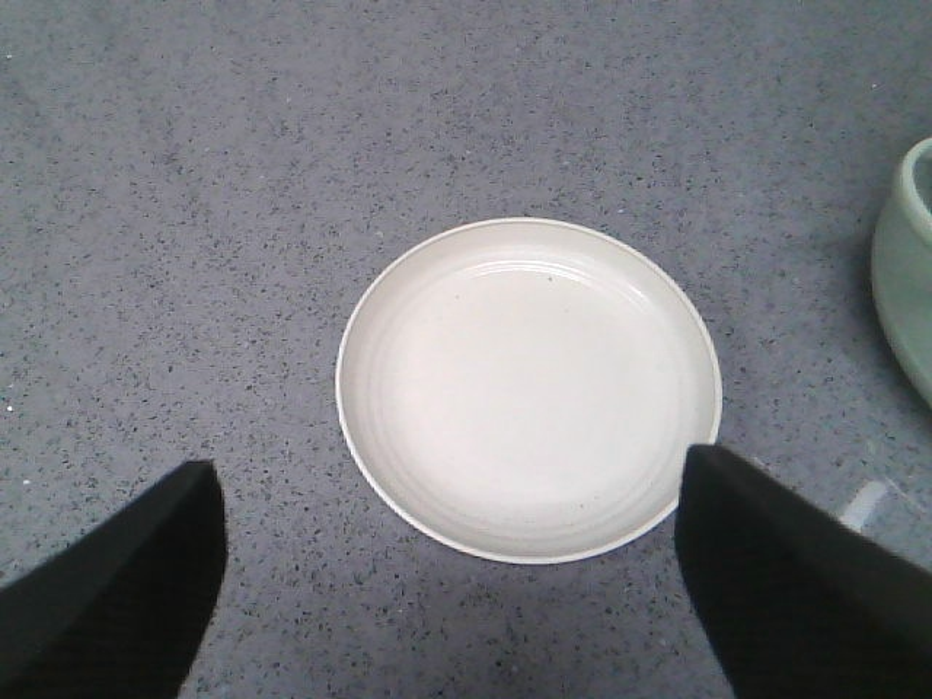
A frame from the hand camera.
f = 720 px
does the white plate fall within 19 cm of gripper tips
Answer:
No.
